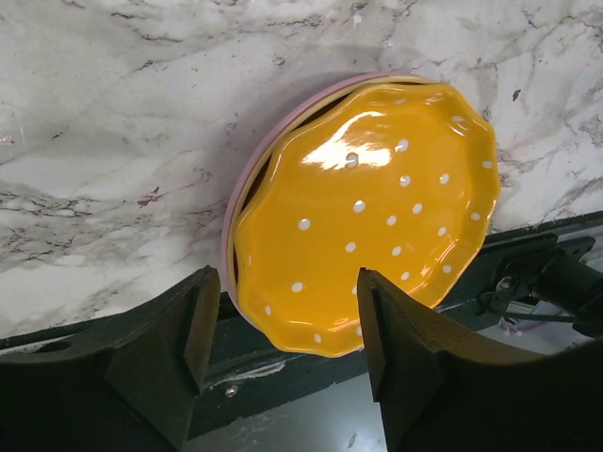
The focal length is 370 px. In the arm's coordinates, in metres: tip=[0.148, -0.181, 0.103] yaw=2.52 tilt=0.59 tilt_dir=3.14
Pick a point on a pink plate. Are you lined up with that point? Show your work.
Pink plate: pixel (245, 177)
Where the gripper would land: (239, 217)
Gap right in the picture ≈ 0.009 m
Gap up in the picture ≈ 0.016 m
Picture right, in the arm's axes = (cos(yaw), sin(yaw)) = (cos(2.52), sin(2.52)) = (-0.813, 0.582)
Picture up, in the arm's axes = (-sin(yaw), cos(yaw)) = (-0.582, -0.813)
Move = gap right · picture right + gap up · picture up = 0.009 · (-0.813, 0.582) + 0.016 · (-0.582, -0.813) = (-0.017, -0.008) m
Target = tip + move = (0.148, -0.181) + (-0.017, -0.008) = (0.131, -0.189) m
Length of the move = √((-0.017)² + (-0.008)²) = 0.019 m
Lined up (within 0.02 m)? 0.019 < 0.02, so yes
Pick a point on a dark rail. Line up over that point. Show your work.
Dark rail: pixel (283, 377)
Where the gripper would land: (239, 217)
Gap right in the picture ≈ 0.036 m
Gap up in the picture ≈ -0.192 m
Picture right, in the arm's axes = (cos(yaw), sin(yaw)) = (cos(2.52), sin(2.52)) = (-0.813, 0.582)
Picture up, in the arm's axes = (-sin(yaw), cos(yaw)) = (-0.582, -0.813)
Move = gap right · picture right + gap up · picture up = 0.036 · (-0.813, 0.582) + (-0.192) · (-0.582, -0.813) = (0.082, 0.177) m
Target = tip + move = (0.148, -0.181) + (0.082, 0.177) = (0.230, -0.004) m
Length of the move = √(0.082² + 0.177²) = 0.195 m
Lined up already (within 0.02 m)? 0.195 ≥ 0.02, so no
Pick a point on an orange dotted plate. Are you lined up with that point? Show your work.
Orange dotted plate: pixel (367, 217)
Where the gripper would land: (239, 217)
Gap right in the picture ≈ 0.088 m
Gap up in the picture ≈ -0.025 m
Picture right, in the arm's axes = (cos(yaw), sin(yaw)) = (cos(2.52), sin(2.52)) = (-0.813, 0.582)
Picture up, in the arm's axes = (-sin(yaw), cos(yaw)) = (-0.582, -0.813)
Move = gap right · picture right + gap up · picture up = 0.088 · (-0.813, 0.582) + (-0.025) · (-0.582, -0.813) = (-0.057, 0.072) m
Target = tip + move = (0.148, -0.181) + (-0.057, 0.072) = (0.091, -0.109) m
Length of the move = √((-0.057)² + 0.072²) = 0.092 m
Lined up (within 0.02 m)? 0.092 ≥ 0.02, so no
